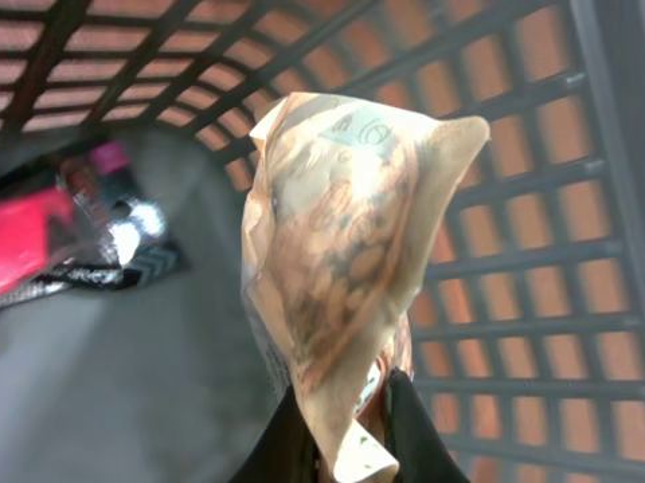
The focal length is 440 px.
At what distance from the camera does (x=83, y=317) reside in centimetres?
23.5

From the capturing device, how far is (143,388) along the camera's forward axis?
24.8 centimetres

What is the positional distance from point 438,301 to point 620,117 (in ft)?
0.400

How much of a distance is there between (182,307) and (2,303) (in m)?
0.089

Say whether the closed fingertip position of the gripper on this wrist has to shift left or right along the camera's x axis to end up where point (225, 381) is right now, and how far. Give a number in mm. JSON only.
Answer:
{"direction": "left", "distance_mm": 67}

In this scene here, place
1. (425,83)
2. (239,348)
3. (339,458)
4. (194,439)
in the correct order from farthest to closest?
1. (239,348)
2. (194,439)
3. (425,83)
4. (339,458)

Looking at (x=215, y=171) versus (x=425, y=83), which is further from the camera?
(x=215, y=171)

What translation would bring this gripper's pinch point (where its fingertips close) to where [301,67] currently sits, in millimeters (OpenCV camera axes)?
(-16, -126, 136)

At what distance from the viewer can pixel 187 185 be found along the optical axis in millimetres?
286

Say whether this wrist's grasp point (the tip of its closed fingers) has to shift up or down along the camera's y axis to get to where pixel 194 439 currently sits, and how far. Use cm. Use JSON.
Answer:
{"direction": "down", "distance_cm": 8.1}

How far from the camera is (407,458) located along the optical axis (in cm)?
5.8

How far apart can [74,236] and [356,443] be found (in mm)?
217

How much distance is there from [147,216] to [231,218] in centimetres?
5.8

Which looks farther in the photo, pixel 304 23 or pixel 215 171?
pixel 215 171

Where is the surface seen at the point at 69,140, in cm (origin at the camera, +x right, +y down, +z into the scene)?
(-13.1, -5.3, 23.5)

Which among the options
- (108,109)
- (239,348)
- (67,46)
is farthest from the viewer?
(239,348)

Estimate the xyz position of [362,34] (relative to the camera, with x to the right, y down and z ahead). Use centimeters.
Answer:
(1.9, -10.0, 20.8)

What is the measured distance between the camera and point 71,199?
0.770 feet

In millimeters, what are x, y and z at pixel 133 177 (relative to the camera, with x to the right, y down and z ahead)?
(-109, -37, 261)

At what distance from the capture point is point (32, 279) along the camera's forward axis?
0.724 ft

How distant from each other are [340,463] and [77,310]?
0.216m

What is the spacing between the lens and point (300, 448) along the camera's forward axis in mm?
63

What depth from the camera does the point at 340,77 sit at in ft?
0.734

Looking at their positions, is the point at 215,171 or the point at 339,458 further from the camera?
the point at 215,171

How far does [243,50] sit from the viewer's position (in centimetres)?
22.3

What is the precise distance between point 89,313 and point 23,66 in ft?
0.412

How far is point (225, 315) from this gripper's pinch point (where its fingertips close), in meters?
0.207
